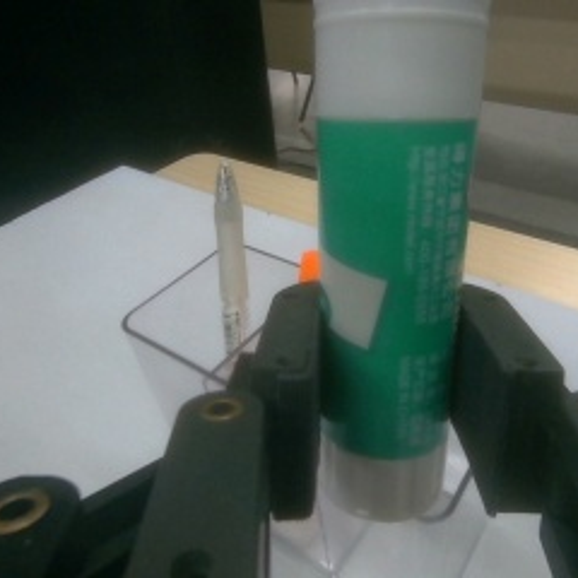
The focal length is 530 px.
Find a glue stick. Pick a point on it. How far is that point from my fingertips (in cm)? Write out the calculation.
Where the fingertips would meet: pixel (380, 319), depth ≈ 11.2 cm
Glue stick: pixel (398, 46), depth ≈ 7.0 cm
Forward = object depth - fingertip depth = 7.0 - 11.2 = -4.2 cm
Right of the fingertips ≈ -0.1 cm
Down from the fingertips ≈ -3.9 cm
Distance = sqrt(forward^2 + right^2 + down^2) = sqrt((-4.2)^2 + (-0.1)^2 + (-3.9)^2) = 5.7 cm
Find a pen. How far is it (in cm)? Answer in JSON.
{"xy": [227, 198], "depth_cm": 21.2}
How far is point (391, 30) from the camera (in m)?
0.070
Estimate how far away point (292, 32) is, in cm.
178.5
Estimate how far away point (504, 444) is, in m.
0.074
